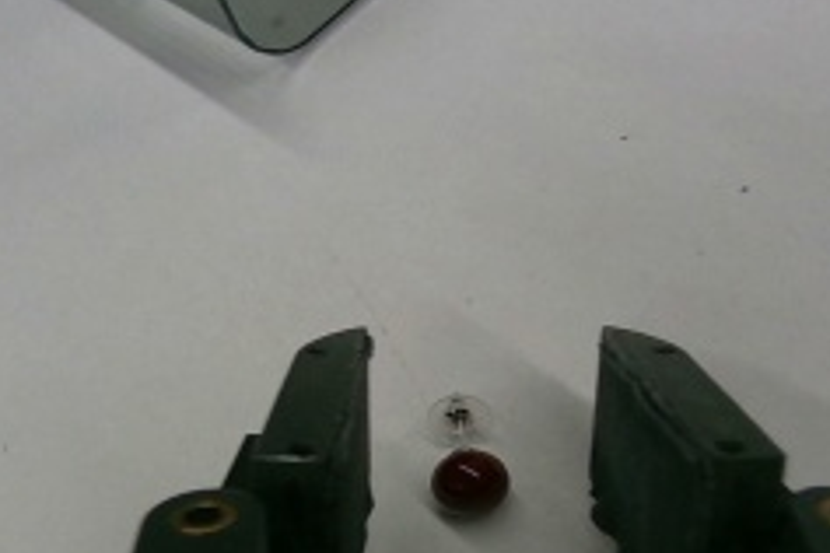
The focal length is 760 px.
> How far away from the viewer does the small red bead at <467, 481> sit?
roughly 4 inches
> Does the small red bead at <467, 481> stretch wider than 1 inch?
no
